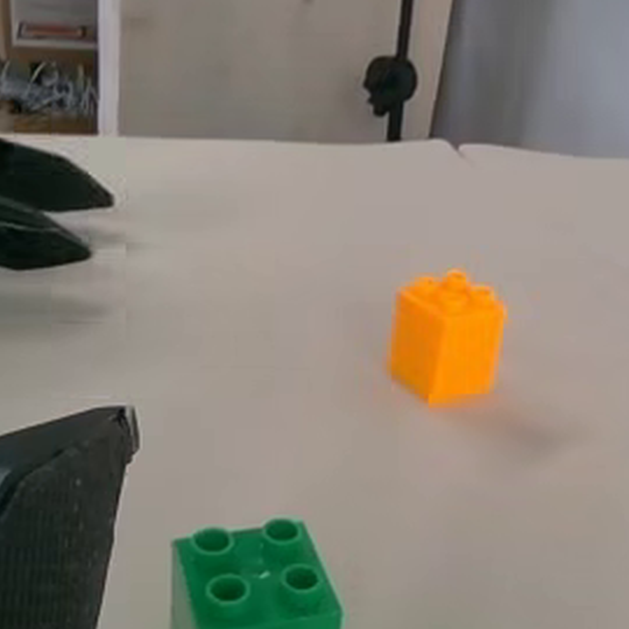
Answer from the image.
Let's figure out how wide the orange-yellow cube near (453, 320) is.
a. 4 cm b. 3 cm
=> a
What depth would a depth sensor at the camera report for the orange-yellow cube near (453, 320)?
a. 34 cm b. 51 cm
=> a
